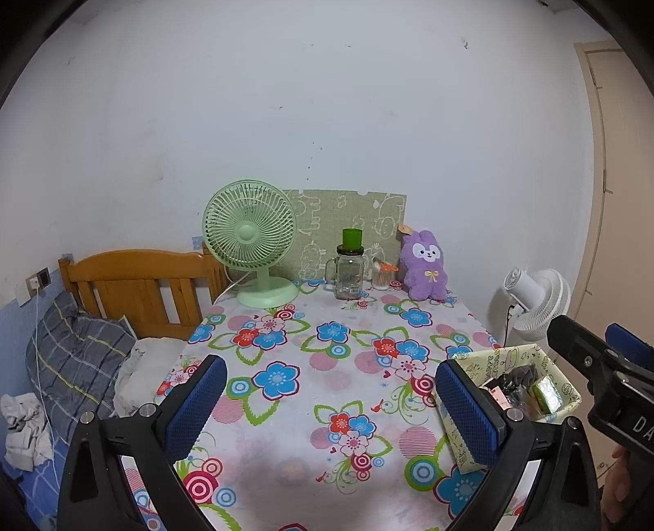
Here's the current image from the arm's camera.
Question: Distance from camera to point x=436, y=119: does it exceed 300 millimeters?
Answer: yes

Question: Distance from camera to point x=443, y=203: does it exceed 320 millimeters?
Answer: yes

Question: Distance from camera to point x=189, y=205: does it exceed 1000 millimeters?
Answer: no

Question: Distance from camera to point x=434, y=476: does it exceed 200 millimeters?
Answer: yes

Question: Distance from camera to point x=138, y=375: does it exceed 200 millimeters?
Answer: yes

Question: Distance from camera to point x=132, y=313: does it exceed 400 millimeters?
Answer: yes

